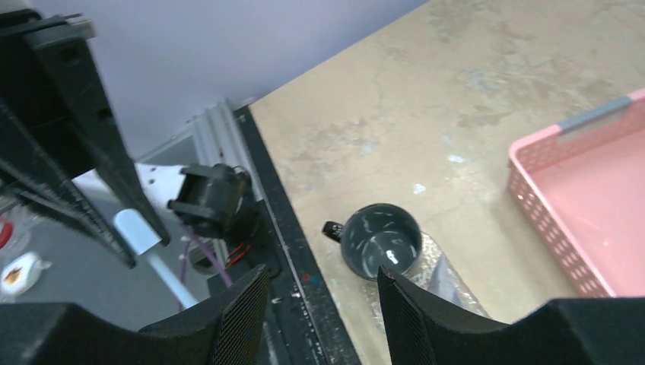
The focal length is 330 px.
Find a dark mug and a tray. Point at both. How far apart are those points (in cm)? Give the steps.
Dark mug: pixel (379, 239), depth ≈ 44.6 cm
Tray: pixel (576, 179), depth ≈ 41.7 cm
Offset in the image plane ≈ 26.1 cm
Depth offset = 44.6 − 41.7 = 2.9 cm
Distance = √(offset in the image plane² + depth offset²) = √(26.1² + 2.9²) = 26.3 cm
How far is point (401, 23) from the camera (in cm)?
63.8
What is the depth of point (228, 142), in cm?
62.8
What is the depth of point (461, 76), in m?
0.543
